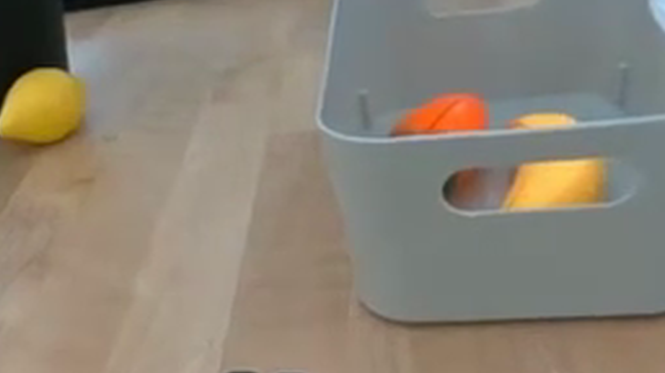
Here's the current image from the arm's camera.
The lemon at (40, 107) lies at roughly 19.1 in from the camera.
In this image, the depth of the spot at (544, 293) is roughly 12.1 in.
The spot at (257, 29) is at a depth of 24.9 in.
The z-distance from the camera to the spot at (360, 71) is 18.1 in.
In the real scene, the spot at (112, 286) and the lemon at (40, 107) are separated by 6.6 in, point to point.
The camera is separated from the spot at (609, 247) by 11.6 in.
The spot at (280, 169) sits 17.4 in from the camera.
